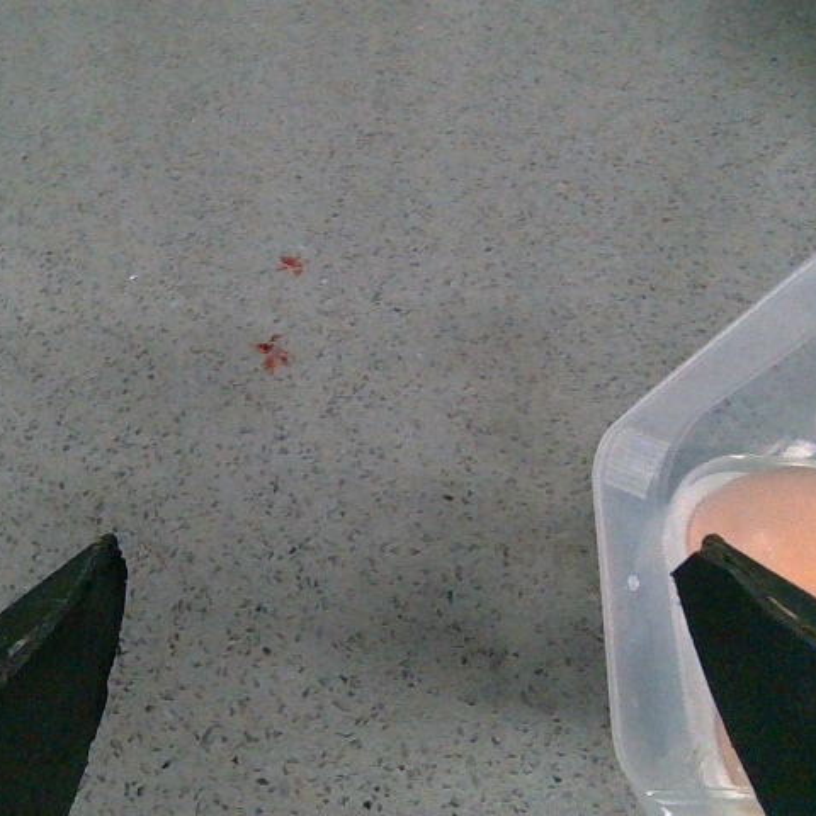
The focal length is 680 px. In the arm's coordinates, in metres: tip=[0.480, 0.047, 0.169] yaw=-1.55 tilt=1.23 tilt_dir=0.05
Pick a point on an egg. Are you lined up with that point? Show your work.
Egg: pixel (811, 522)
Spot straight below the gripper: (397, 759)
Error right in the picture ≈ 0.098 m
Error up in the picture ≈ 0.035 m
Picture right, in the arm's axes = (cos(yaw), sin(yaw)) = (cos(-1.55), sin(-1.55)) = (0.021, -1.000)
Picture up, in the arm's axes = (-sin(yaw), cos(yaw)) = (1.000, 0.021)
Move = error right * picture right + error up * picture up = 0.098 * (0.021, -1.000) + 0.035 * (1.000, 0.021) = (0.037, -0.097) m
Goal = tip + move = (0.480, 0.047) + (0.037, -0.097) = (0.517, -0.050) m
Length of the move = sqrt(0.037^2 + (-0.097)^2) = 0.104 m
Lined up (within 0.02 m)? 0.104 >= 0.02, so no
